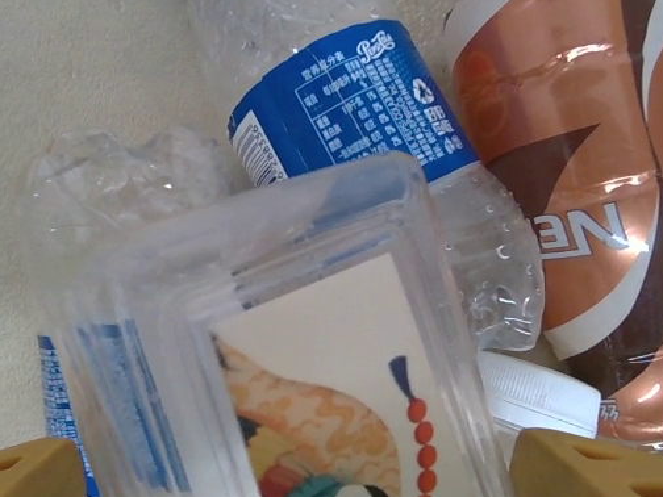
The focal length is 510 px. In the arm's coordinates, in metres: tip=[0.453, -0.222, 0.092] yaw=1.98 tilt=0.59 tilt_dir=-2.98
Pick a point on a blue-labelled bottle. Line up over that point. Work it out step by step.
Blue-labelled bottle: at (354, 95)
Going straight down, the gripper lands at: (292, 455)
Error right in the picture ≈ 0.016 m
Error up in the picture ≈ 0.076 m
Picture right, in the arm's axes = (cos(yaw), sin(yaw)) = (cos(1.98), sin(1.98)) = (-0.398, 0.917)
Picture up, in the arm's axes = (-sin(yaw), cos(yaw)) = (-0.917, -0.398)
Move = error right · picture right + error up · picture up = 0.016 · (-0.398, 0.917) + 0.076 · (-0.917, -0.398) = (-0.076, -0.016) m
Target = tip + move = (0.453, -0.222) + (-0.076, -0.016) = (0.377, -0.238) m
Distance to move = √((-0.076)² + (-0.016)²) = 0.078 m
Lined up already (within 0.02 m)? 0.078 ≥ 0.02, so no
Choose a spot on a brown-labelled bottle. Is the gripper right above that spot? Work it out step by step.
Brown-labelled bottle: at (589, 192)
Going straight down, the gripper lands at: (292, 455)
Error right in the picture ≈ 0.078 m
Error up in the picture ≈ 0.058 m
Picture right, in the arm's axes = (cos(yaw), sin(yaw)) = (cos(1.98), sin(1.98)) = (-0.398, 0.917)
Picture up, in the arm's axes = (-sin(yaw), cos(yaw)) = (-0.917, -0.398)
Move = error right · picture right + error up · picture up = 0.078 · (-0.398, 0.917) + 0.058 · (-0.917, -0.398) = (-0.084, 0.048) m
Target = tip + move = (0.453, -0.222) + (-0.084, 0.048) = (0.369, -0.174) m
Distance to move = √((-0.084)² + 0.048²) = 0.097 m
Lined up (within 0.02 m)? 0.097 ≥ 0.02, so no
